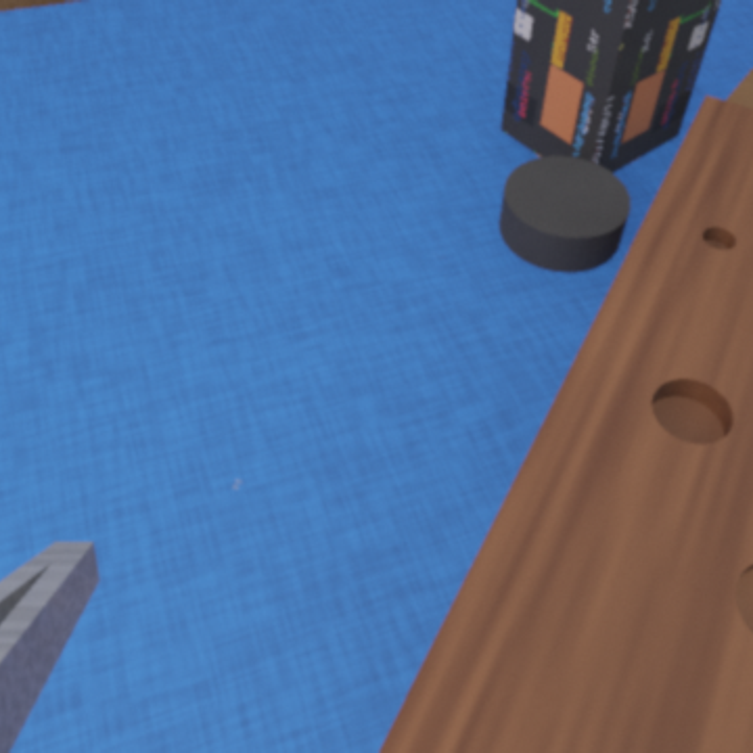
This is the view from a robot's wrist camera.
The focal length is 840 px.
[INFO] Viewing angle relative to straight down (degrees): 39
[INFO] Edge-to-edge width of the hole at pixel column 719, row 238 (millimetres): 9
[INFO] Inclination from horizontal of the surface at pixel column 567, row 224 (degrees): 1
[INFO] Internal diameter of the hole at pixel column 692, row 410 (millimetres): 17
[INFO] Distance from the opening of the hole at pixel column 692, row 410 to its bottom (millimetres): 6
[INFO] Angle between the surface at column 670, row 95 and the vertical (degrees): 0
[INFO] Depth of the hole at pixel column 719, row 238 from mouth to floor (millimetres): 5
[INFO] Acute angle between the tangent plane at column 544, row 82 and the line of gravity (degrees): 0
